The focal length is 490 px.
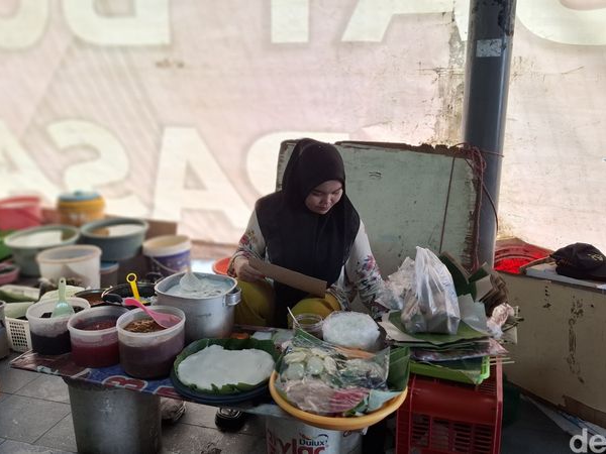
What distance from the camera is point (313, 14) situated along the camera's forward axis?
312 centimetres

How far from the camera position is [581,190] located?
8.78 feet

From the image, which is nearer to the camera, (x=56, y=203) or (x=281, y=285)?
(x=281, y=285)

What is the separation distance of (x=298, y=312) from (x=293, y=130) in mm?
1589

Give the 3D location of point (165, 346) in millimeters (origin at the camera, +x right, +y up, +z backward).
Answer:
(-489, -424, -1754)

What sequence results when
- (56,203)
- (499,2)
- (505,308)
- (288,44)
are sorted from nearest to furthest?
1. (505,308)
2. (499,2)
3. (288,44)
4. (56,203)

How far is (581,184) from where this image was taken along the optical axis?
2668 millimetres

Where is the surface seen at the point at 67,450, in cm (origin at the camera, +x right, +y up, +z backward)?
(-106, -101, -222)

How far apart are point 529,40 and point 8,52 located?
4059 mm

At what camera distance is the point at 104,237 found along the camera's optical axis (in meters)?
3.89

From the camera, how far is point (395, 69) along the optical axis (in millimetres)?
2947

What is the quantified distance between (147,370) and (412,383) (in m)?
0.95

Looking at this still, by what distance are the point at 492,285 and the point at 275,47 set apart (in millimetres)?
2151

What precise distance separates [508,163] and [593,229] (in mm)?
574

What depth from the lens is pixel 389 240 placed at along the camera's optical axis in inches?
108

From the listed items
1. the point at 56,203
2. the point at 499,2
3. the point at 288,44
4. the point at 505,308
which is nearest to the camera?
the point at 505,308

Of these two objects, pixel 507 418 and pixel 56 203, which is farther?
pixel 56 203

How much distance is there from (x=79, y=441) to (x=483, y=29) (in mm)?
2696

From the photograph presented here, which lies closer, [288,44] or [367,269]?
[367,269]

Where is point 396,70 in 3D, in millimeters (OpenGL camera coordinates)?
(557, 936, -2945)

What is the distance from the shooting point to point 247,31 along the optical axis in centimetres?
335

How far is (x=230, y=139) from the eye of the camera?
12.0ft

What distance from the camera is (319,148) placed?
225 cm
